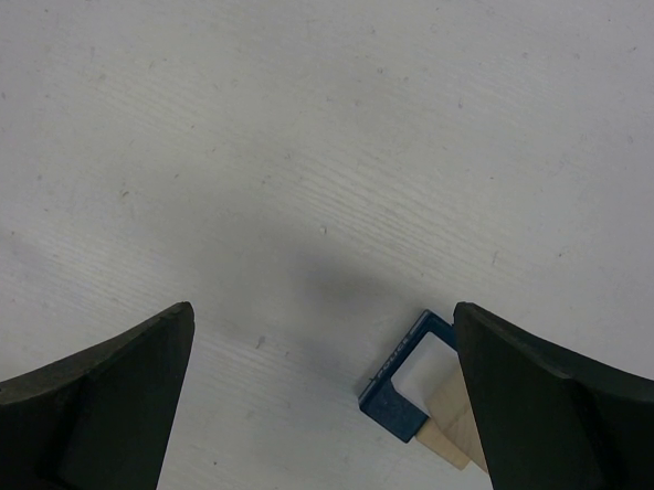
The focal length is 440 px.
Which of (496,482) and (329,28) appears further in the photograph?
(329,28)

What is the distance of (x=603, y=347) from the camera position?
0.720 feet

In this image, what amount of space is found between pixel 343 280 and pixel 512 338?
11.8 cm

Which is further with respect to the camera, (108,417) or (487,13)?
(487,13)

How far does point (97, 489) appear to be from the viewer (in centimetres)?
8.6

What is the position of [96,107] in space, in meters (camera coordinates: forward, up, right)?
(0.216, 0.068, -0.115)

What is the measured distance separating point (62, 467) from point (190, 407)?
0.153 m

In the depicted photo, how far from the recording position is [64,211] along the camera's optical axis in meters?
0.217

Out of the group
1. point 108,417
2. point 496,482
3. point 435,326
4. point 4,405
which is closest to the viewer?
point 4,405

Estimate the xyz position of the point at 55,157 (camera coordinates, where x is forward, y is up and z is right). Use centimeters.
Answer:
(21.7, 4.4, -13.6)

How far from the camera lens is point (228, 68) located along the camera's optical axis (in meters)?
0.215

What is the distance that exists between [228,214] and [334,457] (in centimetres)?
13.5

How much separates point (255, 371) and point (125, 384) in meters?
0.125

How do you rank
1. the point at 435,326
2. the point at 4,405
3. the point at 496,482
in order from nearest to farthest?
the point at 4,405
the point at 496,482
the point at 435,326

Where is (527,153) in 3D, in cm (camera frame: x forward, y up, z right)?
(21.7, 4.6, 10.1)

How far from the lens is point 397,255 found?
21.8 centimetres

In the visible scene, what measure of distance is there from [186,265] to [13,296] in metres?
0.089

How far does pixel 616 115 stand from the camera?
0.710 ft

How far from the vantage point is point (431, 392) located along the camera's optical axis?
0.206m

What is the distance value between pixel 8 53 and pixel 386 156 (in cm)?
19.5

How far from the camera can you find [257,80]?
0.216 meters

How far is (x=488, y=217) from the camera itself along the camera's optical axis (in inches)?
8.56

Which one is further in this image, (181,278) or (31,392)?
(181,278)
